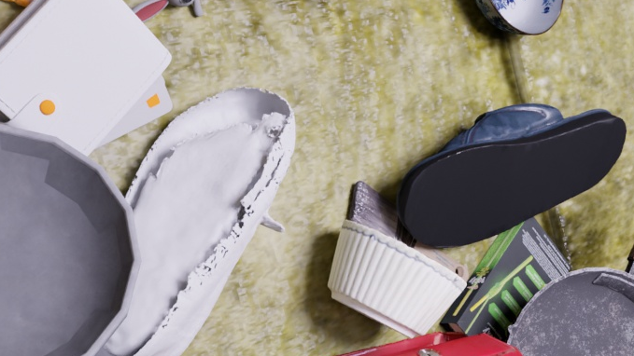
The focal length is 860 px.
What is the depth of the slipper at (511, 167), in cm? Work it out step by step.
Edges: (402, 225), (617, 117)
Real size parallel to the image plane ≈ 22.9 cm
Size in the image = √((617 - 402)² + (225 - 117)²) = 241 px
Depth = focal length · real size / size in the image = 860 · 22.9 / 241 = 81.7 cm
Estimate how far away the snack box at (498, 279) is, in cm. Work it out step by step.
Edges: (539, 225), (442, 326)
Real size parallel to the image plane ≈ 13.9 cm
Size in the image = √((539 - 442)² + (326 - 225)²) = 140 px
Depth = focal length · real size / size in the image = 860 · 13.9 / 140 = 85.4 cm
